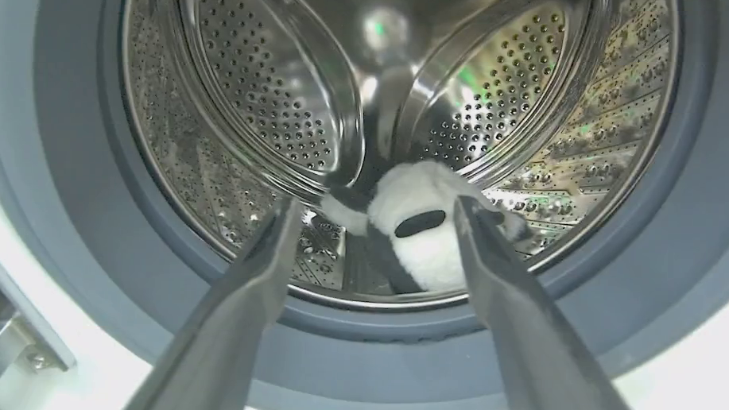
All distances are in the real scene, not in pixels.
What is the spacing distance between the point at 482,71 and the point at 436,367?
0.407 metres

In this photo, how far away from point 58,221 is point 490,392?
0.235 meters

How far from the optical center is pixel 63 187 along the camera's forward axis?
16.5 centimetres

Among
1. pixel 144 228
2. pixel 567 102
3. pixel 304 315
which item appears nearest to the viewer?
pixel 144 228

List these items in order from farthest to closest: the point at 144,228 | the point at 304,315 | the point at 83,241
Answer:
the point at 304,315 → the point at 144,228 → the point at 83,241

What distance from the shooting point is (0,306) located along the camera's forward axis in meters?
0.194

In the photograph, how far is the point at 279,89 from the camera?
1.603 ft

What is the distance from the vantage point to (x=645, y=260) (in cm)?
20.4

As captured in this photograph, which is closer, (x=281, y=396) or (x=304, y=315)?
(x=281, y=396)

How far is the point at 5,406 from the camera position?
0.725 ft

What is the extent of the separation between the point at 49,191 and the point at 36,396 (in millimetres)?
145

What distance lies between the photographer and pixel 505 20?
47.5cm

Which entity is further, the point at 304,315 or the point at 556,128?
the point at 556,128

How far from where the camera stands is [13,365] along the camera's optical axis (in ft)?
0.712

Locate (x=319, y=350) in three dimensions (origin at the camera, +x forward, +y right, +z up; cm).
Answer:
(26.5, -3.1, -9.7)

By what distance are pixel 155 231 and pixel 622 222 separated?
0.275 meters

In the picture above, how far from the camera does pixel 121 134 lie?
21.5 cm

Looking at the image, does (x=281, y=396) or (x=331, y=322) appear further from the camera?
(x=331, y=322)

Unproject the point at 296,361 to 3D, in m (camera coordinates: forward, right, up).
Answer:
(0.250, -0.043, -0.098)

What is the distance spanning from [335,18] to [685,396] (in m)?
0.487

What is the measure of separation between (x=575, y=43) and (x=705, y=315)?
1.314 feet

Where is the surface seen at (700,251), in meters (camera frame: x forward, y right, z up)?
(0.174, 0.160, -0.023)

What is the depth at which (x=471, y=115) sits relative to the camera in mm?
551
